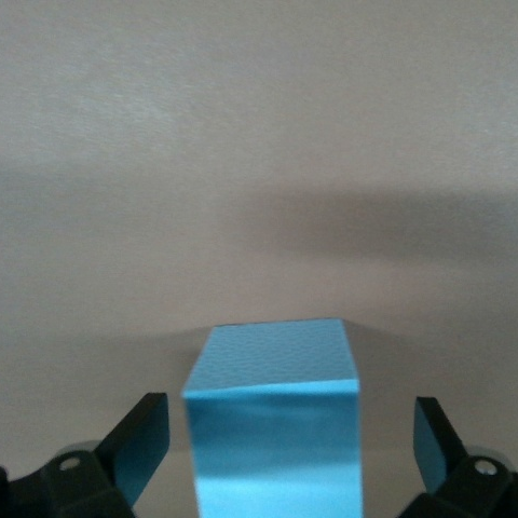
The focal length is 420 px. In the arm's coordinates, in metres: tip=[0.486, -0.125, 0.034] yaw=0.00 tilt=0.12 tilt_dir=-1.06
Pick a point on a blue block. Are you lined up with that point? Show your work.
Blue block: pixel (273, 433)
Going straight down, the gripper lands at: (292, 421)
Error right in the image: about -0.005 m
Error up in the image: about 0.012 m (measured in the arm's xy plane; from this camera angle, the point appears below the landing spot)
Image right, in the arm's axes = (cos(yaw), sin(yaw)) = (cos(0.00), sin(0.00)) = (1.000, 0.000)
Image up, in the arm's axes = (-sin(yaw), cos(yaw)) = (0.000, 1.000)
Move = error right * image right + error up * image up = -0.005 * (1.000, 0.000) + 0.012 * (0.000, 1.000) = (-0.005, 0.012) m
New position = tip + move = (0.486, -0.125) + (-0.005, 0.012) = (0.481, -0.113) m
Distance to move = sqrt((-0.005)^2 + 0.012^2) = 0.013 m
Lined up (within 0.02 m)? 0.013 < 0.02, so yes
